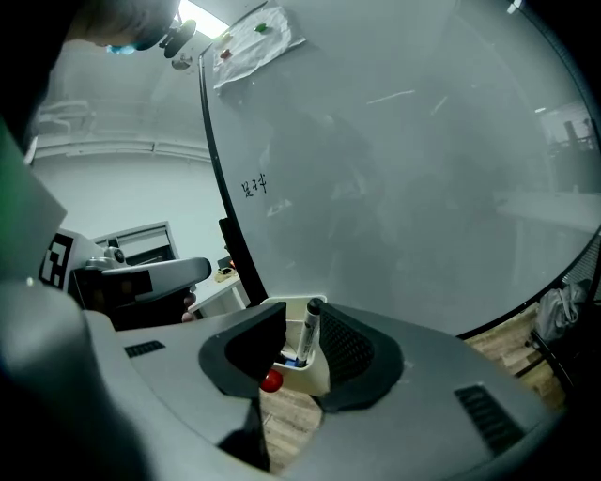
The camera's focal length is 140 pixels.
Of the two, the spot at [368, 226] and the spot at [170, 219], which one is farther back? The spot at [170, 219].
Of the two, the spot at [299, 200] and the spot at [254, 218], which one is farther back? The spot at [254, 218].
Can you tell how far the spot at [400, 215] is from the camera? 5.7 inches.
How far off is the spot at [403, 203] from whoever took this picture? 5.5 inches.
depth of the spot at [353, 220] 6.5 inches.
